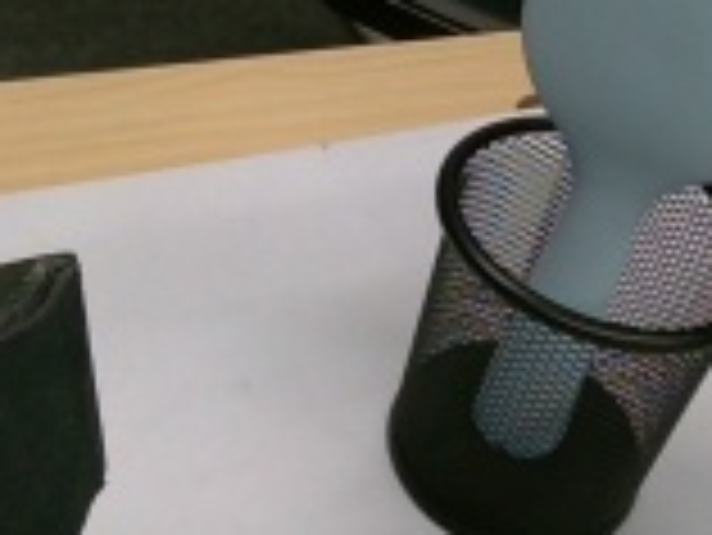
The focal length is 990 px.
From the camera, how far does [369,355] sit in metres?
0.337

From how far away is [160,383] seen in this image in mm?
317

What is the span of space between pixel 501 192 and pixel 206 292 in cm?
11.7

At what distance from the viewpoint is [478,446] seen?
26.3 cm

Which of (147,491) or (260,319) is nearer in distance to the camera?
(147,491)

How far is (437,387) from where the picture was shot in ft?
0.878

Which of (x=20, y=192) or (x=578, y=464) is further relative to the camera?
(x=20, y=192)

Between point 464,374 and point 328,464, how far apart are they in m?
0.068

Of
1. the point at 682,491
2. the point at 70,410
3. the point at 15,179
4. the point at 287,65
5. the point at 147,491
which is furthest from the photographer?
the point at 287,65

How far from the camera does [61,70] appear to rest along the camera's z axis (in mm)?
1546

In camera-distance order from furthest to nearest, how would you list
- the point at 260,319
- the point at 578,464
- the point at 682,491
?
the point at 260,319 → the point at 682,491 → the point at 578,464

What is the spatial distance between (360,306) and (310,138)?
12.9 cm

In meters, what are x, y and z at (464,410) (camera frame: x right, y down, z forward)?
(0.029, 0.038, 0.260)

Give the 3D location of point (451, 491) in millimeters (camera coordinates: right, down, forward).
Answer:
(28, 64, 280)

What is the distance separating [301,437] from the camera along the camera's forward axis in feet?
1.012

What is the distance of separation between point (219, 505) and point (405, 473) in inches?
2.14

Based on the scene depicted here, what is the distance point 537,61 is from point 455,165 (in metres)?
0.039

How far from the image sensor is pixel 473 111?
1.630ft

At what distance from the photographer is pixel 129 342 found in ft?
1.077

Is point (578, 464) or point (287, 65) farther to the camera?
point (287, 65)

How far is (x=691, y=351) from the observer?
0.734 ft

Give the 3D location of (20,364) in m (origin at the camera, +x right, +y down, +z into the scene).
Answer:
(-0.025, 0.008, 0.080)

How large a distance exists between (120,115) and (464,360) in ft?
0.829
